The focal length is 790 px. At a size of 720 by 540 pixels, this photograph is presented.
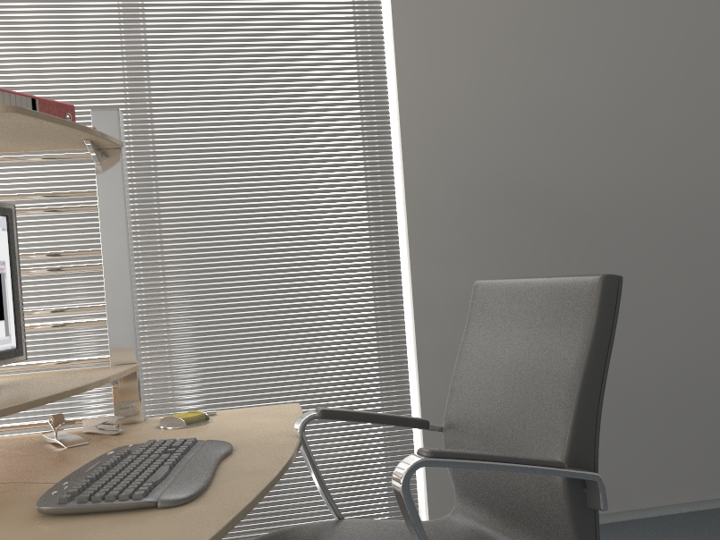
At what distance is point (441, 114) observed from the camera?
123 inches

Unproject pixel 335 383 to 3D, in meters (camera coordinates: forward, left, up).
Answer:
(3.12, 0.09, -0.45)

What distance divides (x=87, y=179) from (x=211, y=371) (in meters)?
0.86

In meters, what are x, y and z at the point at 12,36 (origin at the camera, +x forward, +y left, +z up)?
(2.98, 1.28, 0.86)

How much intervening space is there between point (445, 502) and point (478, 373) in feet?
4.95

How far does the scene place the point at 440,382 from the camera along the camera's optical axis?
311cm

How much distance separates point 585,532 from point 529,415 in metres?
0.24

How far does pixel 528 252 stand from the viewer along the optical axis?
10.4ft

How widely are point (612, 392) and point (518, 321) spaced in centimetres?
172

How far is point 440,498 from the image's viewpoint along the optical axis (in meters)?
3.10

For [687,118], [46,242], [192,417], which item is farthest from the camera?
[687,118]

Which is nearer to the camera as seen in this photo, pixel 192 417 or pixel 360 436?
pixel 192 417

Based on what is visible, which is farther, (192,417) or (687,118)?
(687,118)

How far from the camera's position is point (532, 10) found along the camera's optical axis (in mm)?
3191

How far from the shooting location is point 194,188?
120 inches

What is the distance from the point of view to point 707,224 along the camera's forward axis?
329cm

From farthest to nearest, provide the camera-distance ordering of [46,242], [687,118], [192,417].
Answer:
[687,118] > [46,242] > [192,417]

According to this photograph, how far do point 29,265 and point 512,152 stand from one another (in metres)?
1.90

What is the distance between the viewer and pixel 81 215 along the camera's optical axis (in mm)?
3000

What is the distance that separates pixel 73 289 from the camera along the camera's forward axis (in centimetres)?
299

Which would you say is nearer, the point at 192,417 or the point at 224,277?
the point at 192,417

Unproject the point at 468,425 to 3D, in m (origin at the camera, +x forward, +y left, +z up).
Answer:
(1.75, -0.24, -0.35)

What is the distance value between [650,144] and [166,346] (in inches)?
83.2
